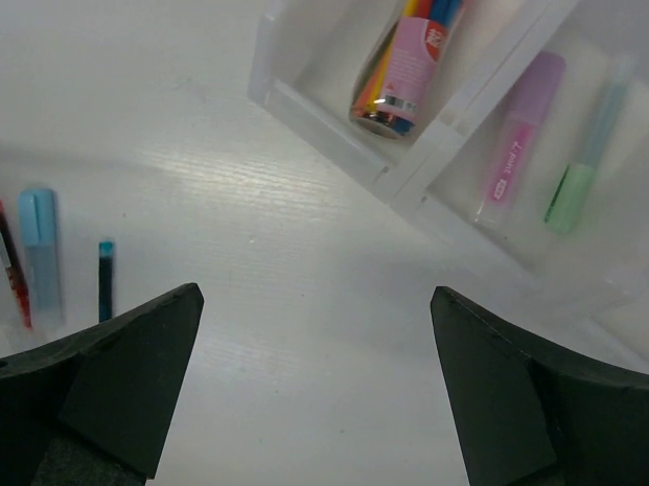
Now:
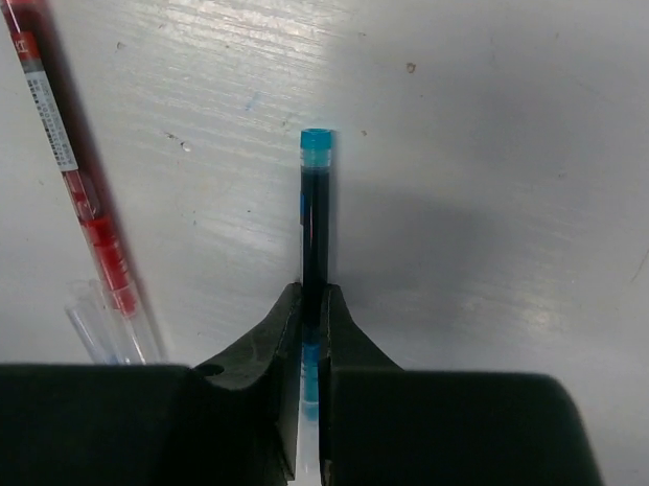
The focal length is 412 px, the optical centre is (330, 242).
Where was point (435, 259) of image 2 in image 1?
[148, 287]
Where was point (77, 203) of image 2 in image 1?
[10, 280]
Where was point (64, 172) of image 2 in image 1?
[6, 269]
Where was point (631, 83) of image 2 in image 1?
[194, 210]
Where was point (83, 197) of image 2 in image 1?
[12, 277]
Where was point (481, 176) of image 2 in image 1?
[155, 250]
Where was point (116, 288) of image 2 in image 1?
[26, 317]
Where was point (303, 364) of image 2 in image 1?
on the gripper
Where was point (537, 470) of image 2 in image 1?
on the gripper
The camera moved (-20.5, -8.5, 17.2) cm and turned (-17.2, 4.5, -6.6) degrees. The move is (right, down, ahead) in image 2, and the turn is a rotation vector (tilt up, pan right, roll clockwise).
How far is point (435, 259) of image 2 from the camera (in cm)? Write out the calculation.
In image 1: (148, 287)
Lens distortion: small
Corrected for the turn = (148, 287) rotated by (17.2, -4.5, 6.6) degrees = (107, 137)
Parallax in x = 107 - 435 = -328 px
Pixels from centre = 107 - 330 = -223 px
Depth = (focal length × move right - pixels from centre × move ahead) / parallax = (412 × (-20.5) - (-223) × 17.2) / (-328) = (-8446 - (-3835.6)) / (-328) = -4610.4 / (-328) = 14.1 cm
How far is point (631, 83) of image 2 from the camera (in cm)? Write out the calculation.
In image 1: (194, 210)
Lens distortion: small
Corrected for the turn = (194, 210) rotated by (17.2, -4.5, 6.6) degrees = (157, 56)
Parallax in x = 157 - 631 = -474 px
Pixels from centre = 157 - 330 = -173 px
Depth = (focal length × move right - pixels from centre × move ahead) / parallax = (412 × (-20.5) - (-173) × 17.2) / (-474) = (-8446 - (-2975.6)) / (-474) = -5470.4 / (-474) = 11.5 cm
